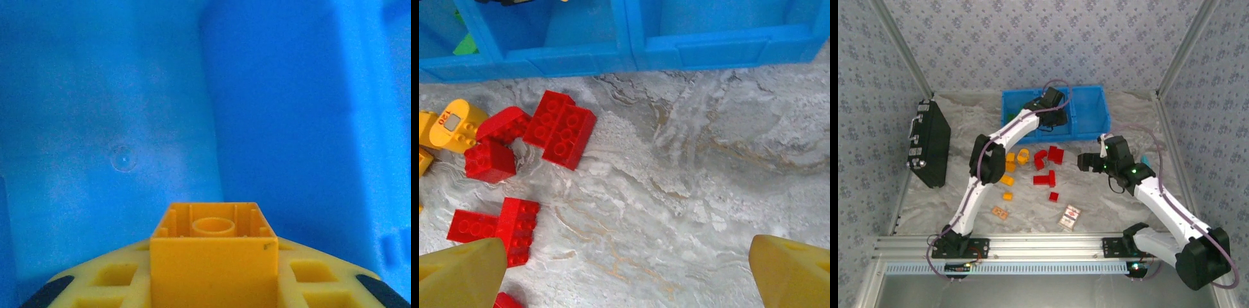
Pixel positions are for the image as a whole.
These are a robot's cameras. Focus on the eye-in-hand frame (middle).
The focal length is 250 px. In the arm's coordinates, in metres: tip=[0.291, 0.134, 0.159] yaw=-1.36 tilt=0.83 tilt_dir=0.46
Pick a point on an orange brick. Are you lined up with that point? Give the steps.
Orange brick: at (451, 125)
Where the gripper would land if it went straight down: (670, 246)
Offset right in the picture: about -0.239 m
Offset up in the picture: about 0.138 m
Picture right, in the arm's axes = (cos(yaw), sin(yaw)) = (cos(-1.36), sin(-1.36)) = (0.209, -0.978)
Picture up, in the arm's axes = (-sin(yaw), cos(yaw)) = (0.978, 0.209)
Move = offset right * picture right + offset up * picture up = -0.239 * (0.209, -0.978) + 0.138 * (0.978, 0.209) = (0.085, 0.263) m
New position = tip + move = (0.291, 0.134) + (0.085, 0.263) = (0.376, 0.397) m
Length of the move = sqrt(0.085^2 + 0.263^2) = 0.276 m
Lined up (within 0.02 m)? 0.276 >= 0.02, so no
